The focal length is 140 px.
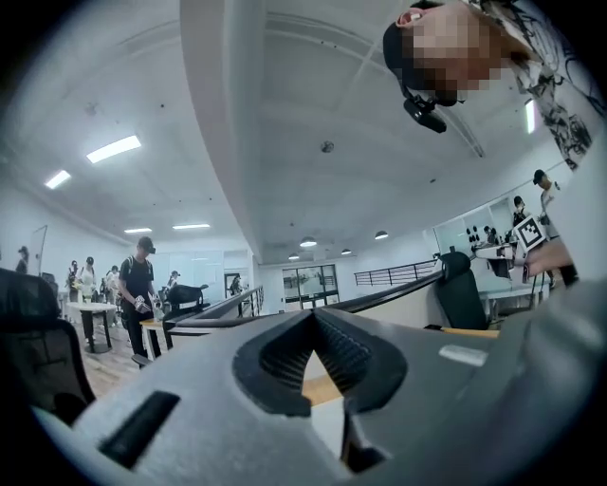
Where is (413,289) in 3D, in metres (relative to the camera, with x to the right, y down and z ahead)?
(0.617, 0.290, 0.711)

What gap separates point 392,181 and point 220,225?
6117 mm

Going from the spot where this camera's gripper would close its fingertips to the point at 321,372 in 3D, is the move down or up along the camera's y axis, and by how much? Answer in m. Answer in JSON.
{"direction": "down", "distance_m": 0.487}

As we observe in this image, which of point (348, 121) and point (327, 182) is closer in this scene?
point (348, 121)

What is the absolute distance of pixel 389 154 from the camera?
286.2cm

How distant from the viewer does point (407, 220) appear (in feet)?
17.053

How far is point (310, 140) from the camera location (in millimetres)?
2444

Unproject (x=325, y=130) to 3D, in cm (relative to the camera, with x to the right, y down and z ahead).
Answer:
(32.7, -201.7, 226.4)

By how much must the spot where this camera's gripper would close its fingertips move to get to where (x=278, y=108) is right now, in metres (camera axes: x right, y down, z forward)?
(-0.474, -2.117, 1.656)

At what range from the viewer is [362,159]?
120.18 inches

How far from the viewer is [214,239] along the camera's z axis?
15.601 feet

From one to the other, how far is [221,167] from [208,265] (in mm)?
4530

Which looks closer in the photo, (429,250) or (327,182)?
(327,182)

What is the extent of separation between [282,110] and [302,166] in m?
1.375

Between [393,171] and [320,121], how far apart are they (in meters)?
2.557

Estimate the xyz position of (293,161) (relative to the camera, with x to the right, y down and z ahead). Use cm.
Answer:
(-32.1, -173.2, 294.9)

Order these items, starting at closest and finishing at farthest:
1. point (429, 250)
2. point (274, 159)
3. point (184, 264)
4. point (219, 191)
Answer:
point (274, 159)
point (219, 191)
point (184, 264)
point (429, 250)

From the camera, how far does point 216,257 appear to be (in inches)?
180.85

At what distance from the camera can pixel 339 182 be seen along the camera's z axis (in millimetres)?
3813

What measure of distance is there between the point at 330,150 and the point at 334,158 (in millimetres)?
1228

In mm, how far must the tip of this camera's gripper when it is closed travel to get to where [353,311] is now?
557

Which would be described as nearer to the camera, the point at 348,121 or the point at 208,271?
the point at 348,121

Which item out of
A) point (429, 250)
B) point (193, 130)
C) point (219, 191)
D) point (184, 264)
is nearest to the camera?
point (193, 130)

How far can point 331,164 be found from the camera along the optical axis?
10.326ft

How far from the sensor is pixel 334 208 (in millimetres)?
5177

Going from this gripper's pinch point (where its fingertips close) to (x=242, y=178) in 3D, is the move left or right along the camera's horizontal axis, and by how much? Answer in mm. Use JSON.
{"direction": "left", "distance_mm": 762}

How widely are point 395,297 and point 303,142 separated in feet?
9.583
